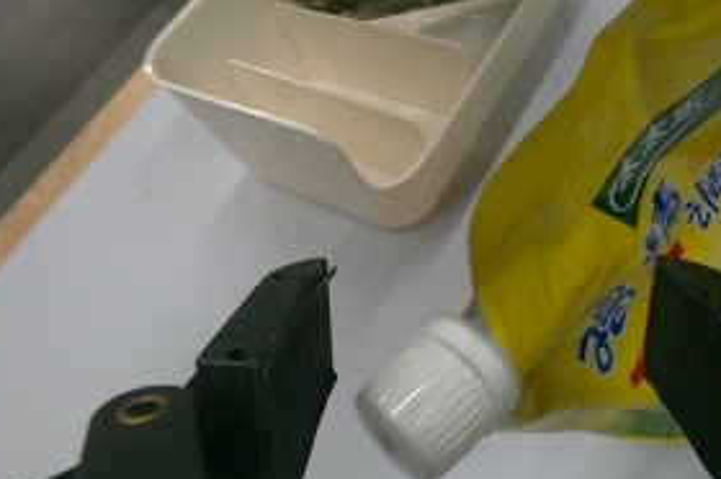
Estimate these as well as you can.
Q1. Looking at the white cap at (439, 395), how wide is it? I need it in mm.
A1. 24 mm

